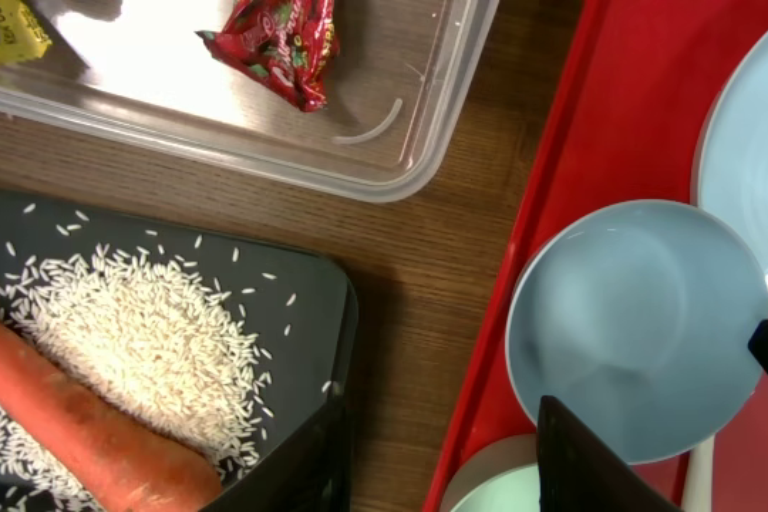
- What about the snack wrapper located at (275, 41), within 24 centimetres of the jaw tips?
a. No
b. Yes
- b
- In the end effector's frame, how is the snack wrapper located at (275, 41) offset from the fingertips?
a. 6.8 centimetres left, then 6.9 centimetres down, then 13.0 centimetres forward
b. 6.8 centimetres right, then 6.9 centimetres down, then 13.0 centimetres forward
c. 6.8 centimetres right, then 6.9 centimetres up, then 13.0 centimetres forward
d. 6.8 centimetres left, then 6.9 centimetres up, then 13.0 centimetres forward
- d
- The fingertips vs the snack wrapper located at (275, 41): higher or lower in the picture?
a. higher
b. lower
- b
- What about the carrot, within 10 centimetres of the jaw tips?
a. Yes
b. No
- b
